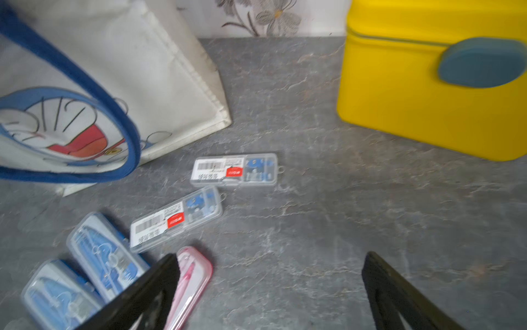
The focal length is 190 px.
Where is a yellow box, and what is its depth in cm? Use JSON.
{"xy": [396, 98], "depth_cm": 19.4}
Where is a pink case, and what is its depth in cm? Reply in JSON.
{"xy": [195, 266], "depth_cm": 22.0}
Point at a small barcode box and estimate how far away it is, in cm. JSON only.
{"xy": [233, 170], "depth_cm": 26.0}
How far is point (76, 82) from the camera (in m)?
0.153
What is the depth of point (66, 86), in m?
0.164
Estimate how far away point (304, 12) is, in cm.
36.9
